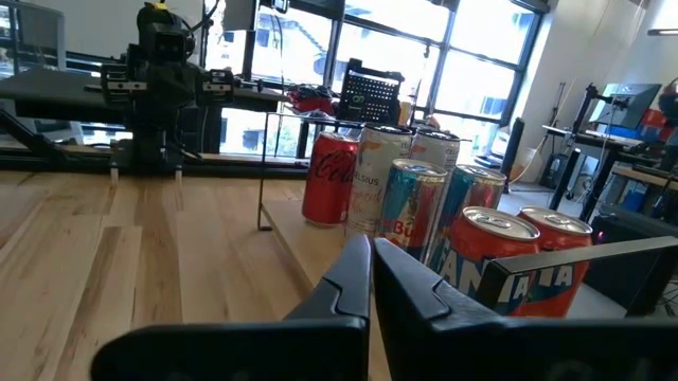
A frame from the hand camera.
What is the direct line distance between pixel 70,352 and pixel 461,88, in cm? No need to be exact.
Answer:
They're about 493cm apart.
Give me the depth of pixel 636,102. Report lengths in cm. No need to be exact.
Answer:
Roughly 309cm from the viewpoint.
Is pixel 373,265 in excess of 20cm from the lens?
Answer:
no
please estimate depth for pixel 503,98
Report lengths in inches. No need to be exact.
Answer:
Close to 192in.
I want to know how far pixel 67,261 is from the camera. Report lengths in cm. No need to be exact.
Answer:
About 38cm from the camera.
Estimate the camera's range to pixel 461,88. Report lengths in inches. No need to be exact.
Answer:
181in.
